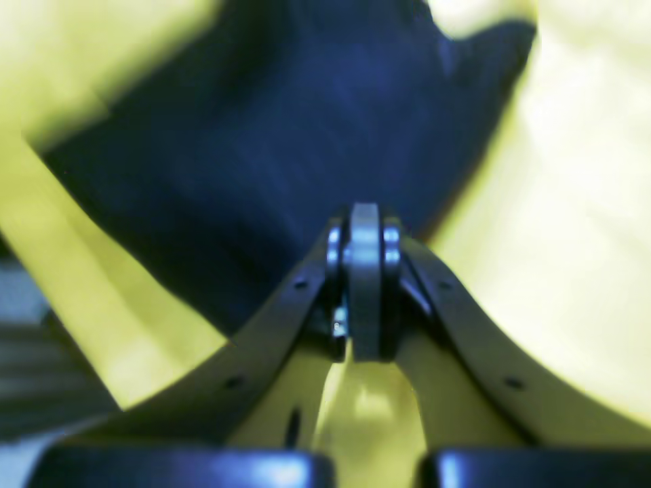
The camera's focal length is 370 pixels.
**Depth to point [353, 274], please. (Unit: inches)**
It's about 3.7 inches away.

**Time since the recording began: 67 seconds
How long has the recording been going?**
67 seconds

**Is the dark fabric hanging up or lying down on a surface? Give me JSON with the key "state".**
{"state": "lying down"}

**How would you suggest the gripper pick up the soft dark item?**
Pinch an edge and lift gently.

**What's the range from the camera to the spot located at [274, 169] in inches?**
10.1 inches.

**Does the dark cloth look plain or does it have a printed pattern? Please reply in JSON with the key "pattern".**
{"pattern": "plain"}

